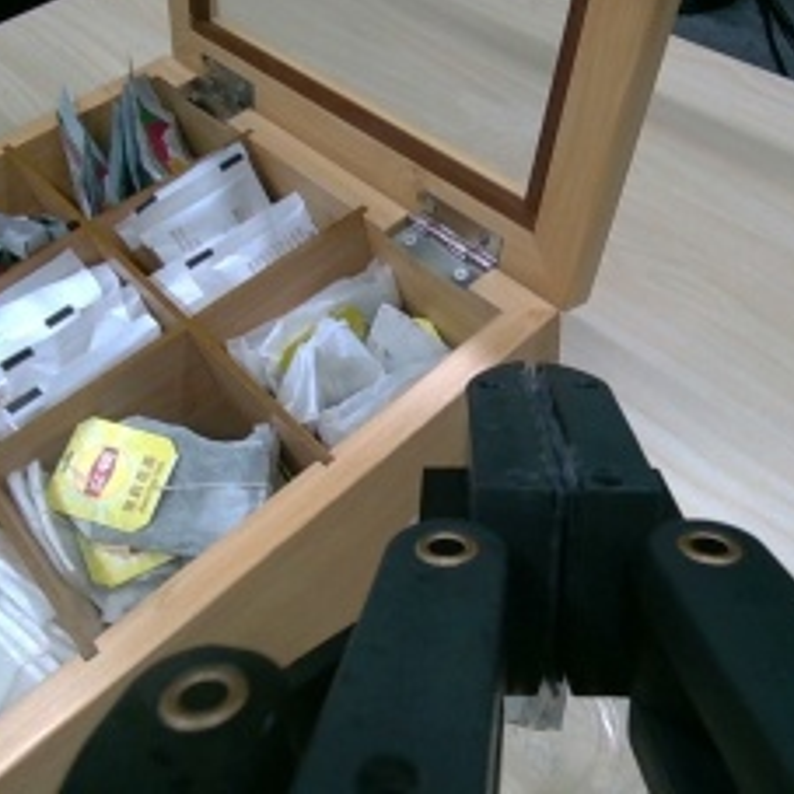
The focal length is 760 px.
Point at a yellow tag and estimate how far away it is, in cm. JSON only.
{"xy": [117, 463], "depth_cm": 21.6}
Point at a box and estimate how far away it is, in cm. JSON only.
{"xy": [379, 162], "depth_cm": 26.1}
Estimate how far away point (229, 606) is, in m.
0.185
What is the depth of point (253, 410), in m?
0.224
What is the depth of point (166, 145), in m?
0.308
